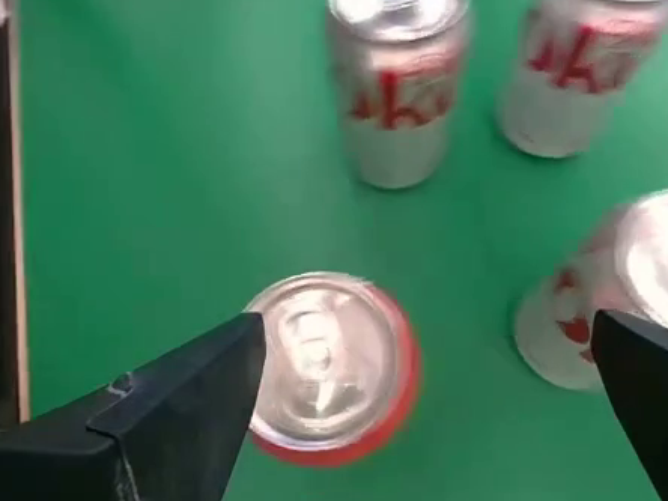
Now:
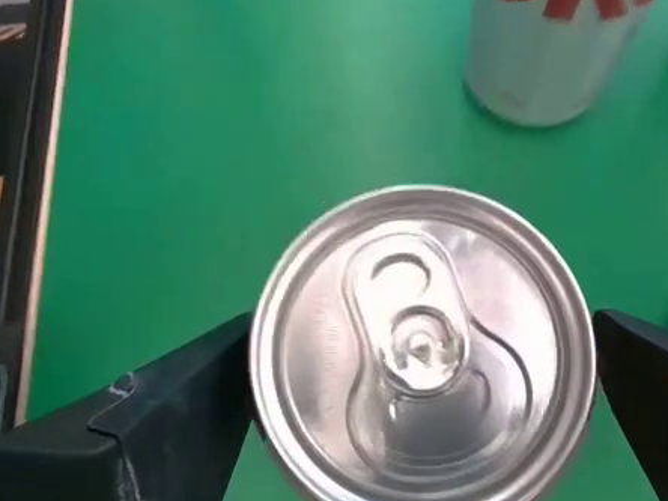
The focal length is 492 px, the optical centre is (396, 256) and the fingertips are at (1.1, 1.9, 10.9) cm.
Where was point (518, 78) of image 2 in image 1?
[377, 162]
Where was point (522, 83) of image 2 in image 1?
[381, 164]
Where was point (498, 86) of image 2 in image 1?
[366, 166]
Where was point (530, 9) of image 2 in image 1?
[371, 124]
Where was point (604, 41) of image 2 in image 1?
[425, 136]
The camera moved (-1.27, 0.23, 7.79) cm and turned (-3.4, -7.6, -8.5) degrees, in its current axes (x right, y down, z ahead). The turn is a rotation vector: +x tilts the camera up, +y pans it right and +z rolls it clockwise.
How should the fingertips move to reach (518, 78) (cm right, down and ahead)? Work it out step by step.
Same point in image 1: (377, 162)
Lens distortion: small
Corrected for the turn = (377, 162) rotated by (3.4, 7.6, 8.5) degrees = (459, 134)
Disparity in x = 459 - 518 = -59 px
Pixels from centre = 459 - 396 = 63 px
Depth = (focal length · move right - pixels from centre · move ahead) / disparity = (492 · (-1.27) - 63 · 7.79) / (-59) = (-624.84 - 490.77) / (-59) = -1115.61 / (-59) = 18.9 cm
Right of the camera = (x - centre x) · depth / focal length = (518 - 396) · 18.9 / 492 = 4.7 cm
Down from the camera = (y - centre y) · depth / focal length = (78 - 256) · 18.9 / 492 = -6.8 cm
Offset = (right, down, depth) - fingertips = (4.7, -6.8, 18.9) - (1.1, 1.9, 10.9) = (3.6, -8.7, 8.0) cm
Would closing now pinch that exact spot? no
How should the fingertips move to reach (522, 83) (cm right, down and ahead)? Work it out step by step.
Same point in image 1: (381, 164)
Lens distortion: small
Corrected for the turn = (381, 164) rotated by (3.4, 7.6, 8.5) degrees = (463, 136)
Disparity in x = 463 - 522 = -59 px
Pixels from centre = 463 - 396 = 67 px
Depth = (focal length · move right - pixels from centre · move ahead) / disparity = (492 · (-1.27) - 67 · 7.79) / (-59) = (-624.84 - 521.93) / (-59) = -1146.77 / (-59) = 19.4 cm
Right of the camera = (x - centre x) · depth / focal length = (522 - 396) · 19.4 / 492 = 5.0 cm
Down from the camera = (y - centre y) · depth / focal length = (83 - 256) · 19.4 / 492 = -6.8 cm
Offset = (right, down, depth) - fingertips = (5.0, -6.8, 19.4) - (1.1, 1.9, 10.9) = (3.9, -8.7, 8.5) cm
Would closing now pinch that exact spot? no
